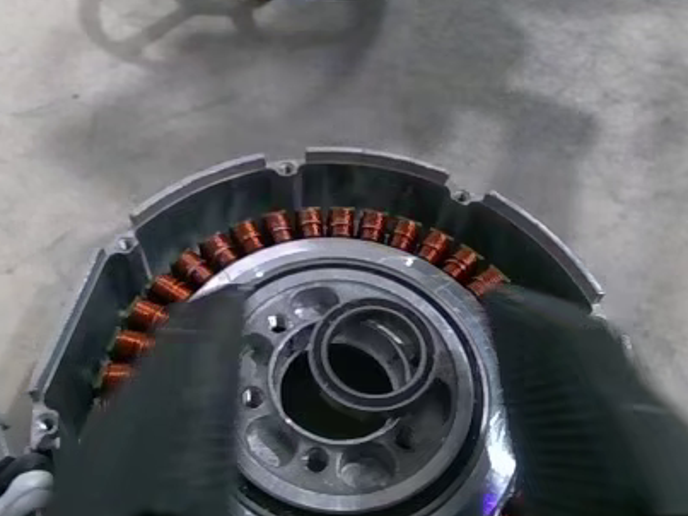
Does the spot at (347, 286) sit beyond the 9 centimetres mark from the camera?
yes
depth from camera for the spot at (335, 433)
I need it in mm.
108
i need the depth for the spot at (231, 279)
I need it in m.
0.123
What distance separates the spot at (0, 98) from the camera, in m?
0.175
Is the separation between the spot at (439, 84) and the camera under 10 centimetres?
no
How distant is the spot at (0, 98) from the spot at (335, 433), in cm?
13.4
